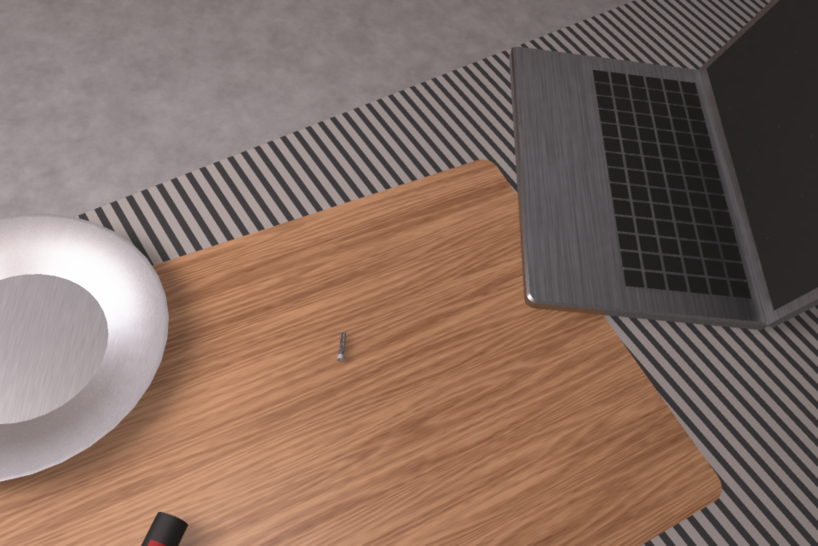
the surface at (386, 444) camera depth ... 51.4 centimetres
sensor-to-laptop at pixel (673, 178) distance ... 67.5 centimetres
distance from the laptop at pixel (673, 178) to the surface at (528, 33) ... 142.4 centimetres
